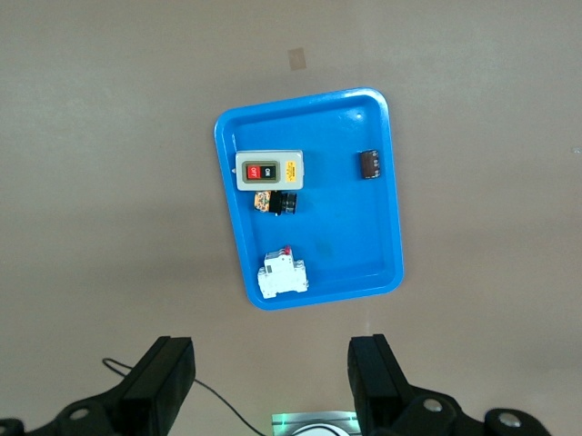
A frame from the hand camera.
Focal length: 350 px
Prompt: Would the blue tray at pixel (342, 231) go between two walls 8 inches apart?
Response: no

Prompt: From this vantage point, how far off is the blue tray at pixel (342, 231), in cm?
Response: 59.7 centimeters

